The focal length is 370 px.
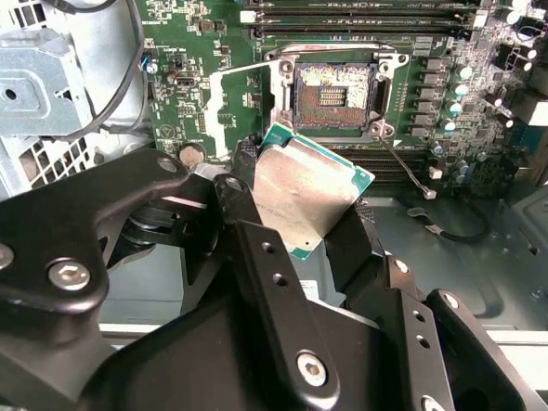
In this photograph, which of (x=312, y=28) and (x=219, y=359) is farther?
(x=312, y=28)

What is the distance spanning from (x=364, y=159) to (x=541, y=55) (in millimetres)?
138

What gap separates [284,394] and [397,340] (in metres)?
0.037

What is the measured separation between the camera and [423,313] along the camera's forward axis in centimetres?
9.8

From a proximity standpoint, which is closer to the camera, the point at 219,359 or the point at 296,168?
the point at 219,359

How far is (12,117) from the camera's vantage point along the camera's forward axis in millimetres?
209

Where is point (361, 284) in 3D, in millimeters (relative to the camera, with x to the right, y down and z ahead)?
(29, 26, 122)

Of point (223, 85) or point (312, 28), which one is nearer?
point (312, 28)

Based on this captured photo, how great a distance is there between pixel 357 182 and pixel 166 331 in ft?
0.325

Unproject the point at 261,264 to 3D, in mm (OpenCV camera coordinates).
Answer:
(-3, 13, 82)

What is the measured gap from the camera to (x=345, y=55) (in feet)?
0.857

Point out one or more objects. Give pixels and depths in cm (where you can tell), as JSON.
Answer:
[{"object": "thin locking lever", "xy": [407, 168]}, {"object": "cpu cover", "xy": [221, 95], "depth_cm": 28.2}]

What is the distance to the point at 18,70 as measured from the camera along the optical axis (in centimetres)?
19.3

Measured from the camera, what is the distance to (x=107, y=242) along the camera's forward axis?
0.291 ft

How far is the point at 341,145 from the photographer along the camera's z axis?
303 millimetres

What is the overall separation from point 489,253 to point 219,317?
26.3 centimetres

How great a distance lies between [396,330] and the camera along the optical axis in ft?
0.289

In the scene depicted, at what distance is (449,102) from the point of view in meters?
0.276
